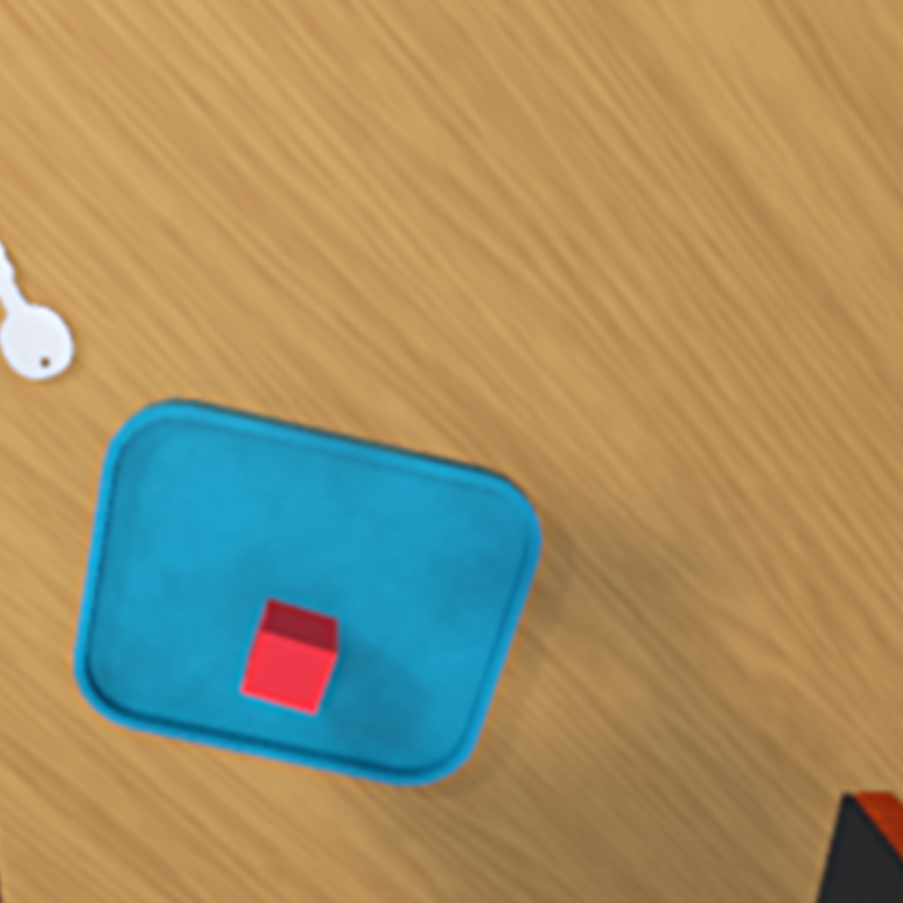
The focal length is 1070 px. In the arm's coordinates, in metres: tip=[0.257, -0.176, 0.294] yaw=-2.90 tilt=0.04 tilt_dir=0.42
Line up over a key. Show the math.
Key: pixel (26, 320)
Spot straight below the gripper: (375, 325)
Error right in the picture ≈ -0.120 m
Error up in the picture ≈ 0.001 m
Picture right, in the arm's axes = (cos(yaw), sin(yaw)) = (cos(-2.90), sin(-2.90)) = (-0.971, -0.239)
Picture up, in the arm's axes = (-sin(yaw), cos(yaw)) = (0.239, -0.971)
Move = error right × picture right + error up × picture up = -0.120 × (-0.971, -0.239) + 0.001 × (0.239, -0.971) = (0.117, 0.028) m
Goal = tip + move = (0.257, -0.176) + (0.117, 0.028) = (0.374, -0.148) m
Length of the move = √(0.117² + 0.028²) = 0.120 m
Lined up before the move (within 0.02 m)? 0.120 ≥ 0.02, so no
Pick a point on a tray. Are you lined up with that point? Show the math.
Tray: pixel (313, 544)
Spot straight below the gripper: (375, 325)
Error right in the picture ≈ -0.021 m
Error up in the picture ≈ -0.080 m
Picture right, in the arm's axes = (cos(yaw), sin(yaw)) = (cos(-2.90), sin(-2.90)) = (-0.971, -0.239)
Picture up, in the arm's axes = (-sin(yaw), cos(yaw)) = (0.239, -0.971)
Move = error right × picture right + error up × picture up = -0.021 × (-0.971, -0.239) + (-0.080) × (0.239, -0.971) = (0.001, 0.083) m
Goal = tip + move = (0.257, -0.176) + (0.001, 0.083) = (0.258, -0.093) m
Length of the move = √(0.001² + 0.083²) = 0.083 m
Lined up (within 0.02 m)? 0.083 ≥ 0.02, so no
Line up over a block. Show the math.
Block: pixel (292, 656)
Spot straight below the gripper: (375, 325)
Error right in the picture ≈ -0.028 m
Error up in the picture ≈ -0.113 m
Picture right, in the arm's axes = (cos(yaw), sin(yaw)) = (cos(-2.90), sin(-2.90)) = (-0.971, -0.239)
Picture up, in the arm's axes = (-sin(yaw), cos(yaw)) = (0.239, -0.971)
Move = error right × picture right + error up × picture up = -0.028 × (-0.971, -0.239) + (-0.113) × (0.239, -0.971) = (0.000, 0.116) m
Goal = tip + move = (0.257, -0.176) + (0.000, 0.116) = (0.257, -0.060) m
Length of the move = √(0.000² + 0.116²) = 0.116 m
Lined up before the move (within 0.02 m)? 0.116 ≥ 0.02, so no
